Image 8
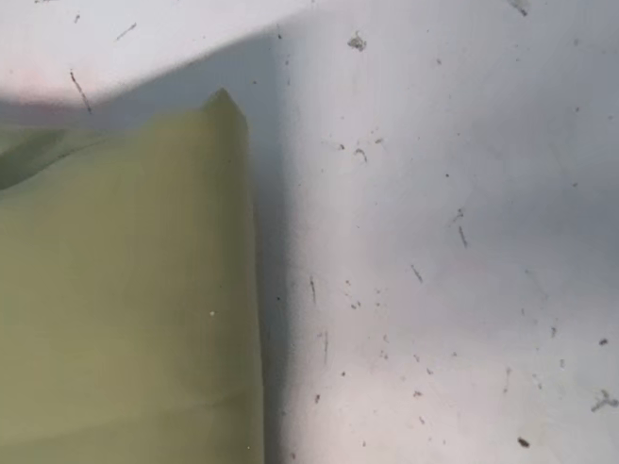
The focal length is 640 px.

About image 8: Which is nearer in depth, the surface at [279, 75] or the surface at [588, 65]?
surface at [588, 65]
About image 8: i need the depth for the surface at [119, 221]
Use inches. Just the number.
6
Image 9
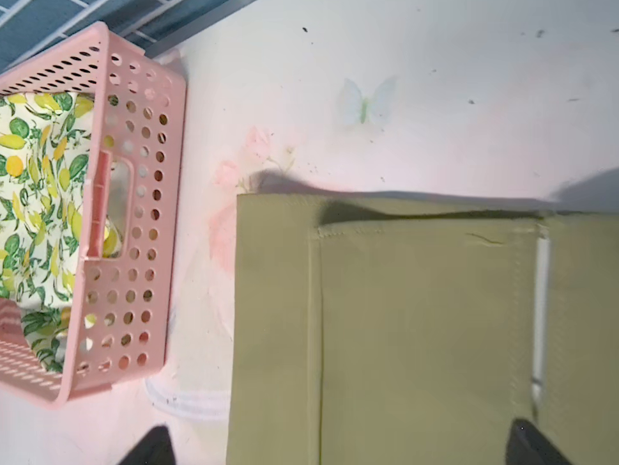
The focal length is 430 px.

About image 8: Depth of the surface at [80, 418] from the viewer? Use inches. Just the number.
6
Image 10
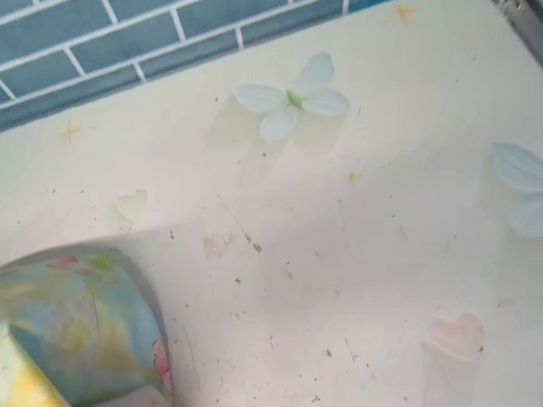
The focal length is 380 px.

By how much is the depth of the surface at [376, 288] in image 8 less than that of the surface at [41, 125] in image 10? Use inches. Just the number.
11
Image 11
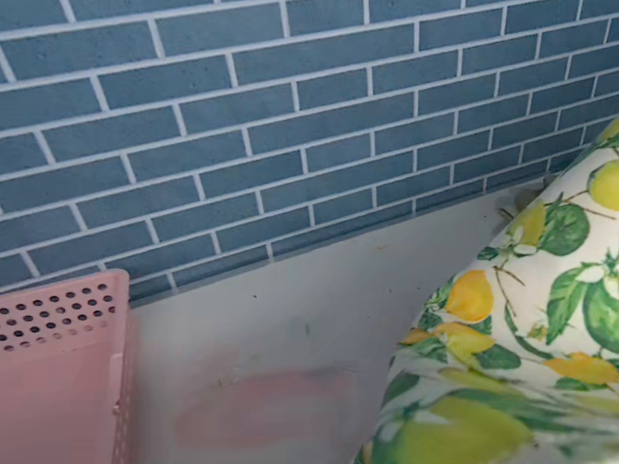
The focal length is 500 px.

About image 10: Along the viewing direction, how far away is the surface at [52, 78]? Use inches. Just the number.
18
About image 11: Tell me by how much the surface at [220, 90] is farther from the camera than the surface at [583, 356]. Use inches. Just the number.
17
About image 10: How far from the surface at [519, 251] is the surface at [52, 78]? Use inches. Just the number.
20
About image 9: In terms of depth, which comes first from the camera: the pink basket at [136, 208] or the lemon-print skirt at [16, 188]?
pink basket
